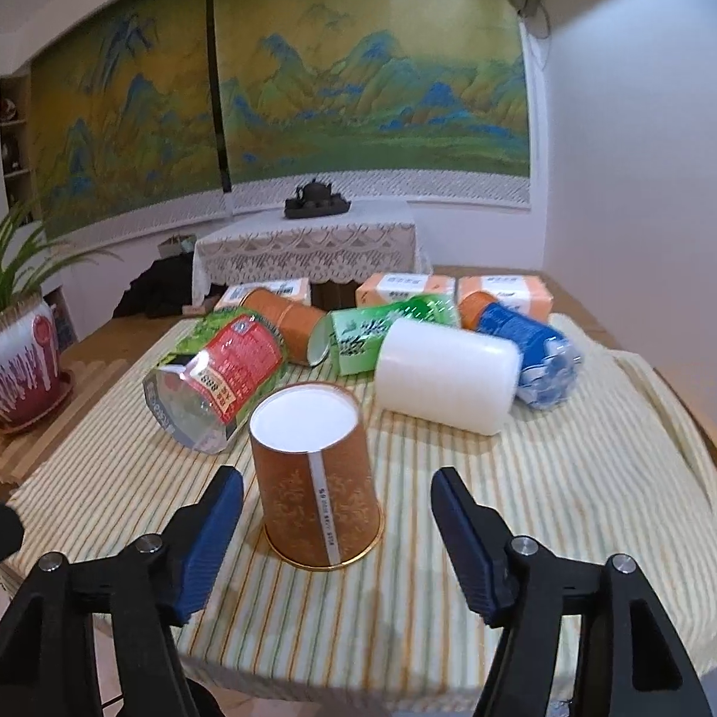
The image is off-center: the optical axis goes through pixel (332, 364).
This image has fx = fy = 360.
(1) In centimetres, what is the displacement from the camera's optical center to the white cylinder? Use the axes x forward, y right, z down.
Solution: (23.3, 8.1, 0.0)
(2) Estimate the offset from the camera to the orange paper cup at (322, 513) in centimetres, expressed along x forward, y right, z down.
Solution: (15.9, -0.6, 6.3)
